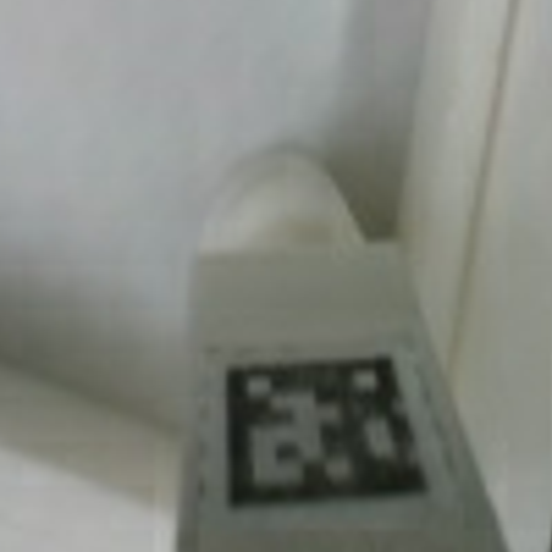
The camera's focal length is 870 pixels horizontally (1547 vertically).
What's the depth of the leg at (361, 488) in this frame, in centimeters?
8.7 cm
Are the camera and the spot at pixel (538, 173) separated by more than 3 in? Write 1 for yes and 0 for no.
1
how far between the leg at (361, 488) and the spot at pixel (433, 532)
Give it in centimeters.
0.8 cm
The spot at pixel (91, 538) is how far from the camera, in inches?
5.5 in
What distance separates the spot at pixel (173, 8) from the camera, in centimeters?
15.7 cm
